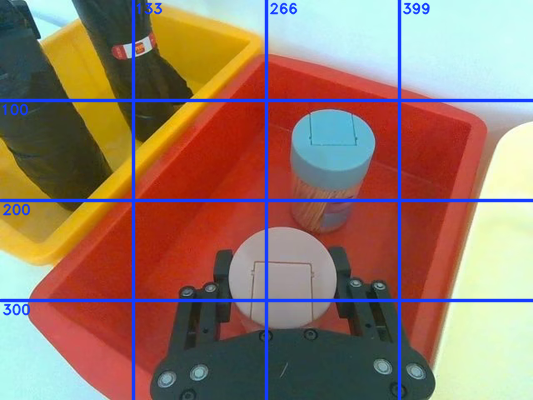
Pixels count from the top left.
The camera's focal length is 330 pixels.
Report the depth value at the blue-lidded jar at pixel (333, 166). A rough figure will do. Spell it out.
Eighteen centimetres.

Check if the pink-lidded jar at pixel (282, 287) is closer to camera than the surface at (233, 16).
Yes.

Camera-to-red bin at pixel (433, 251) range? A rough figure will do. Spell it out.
Seventeen centimetres.

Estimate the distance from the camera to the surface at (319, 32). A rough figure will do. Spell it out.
Twenty-six centimetres.

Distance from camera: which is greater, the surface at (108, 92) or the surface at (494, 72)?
The surface at (108, 92).

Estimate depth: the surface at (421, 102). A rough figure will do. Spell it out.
Twenty-three centimetres.

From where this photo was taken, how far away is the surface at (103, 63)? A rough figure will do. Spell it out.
Twenty-four centimetres.

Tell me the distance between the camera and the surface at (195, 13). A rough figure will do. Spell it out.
Thirty centimetres.

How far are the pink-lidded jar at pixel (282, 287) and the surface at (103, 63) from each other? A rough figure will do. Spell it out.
Twenty-one centimetres.

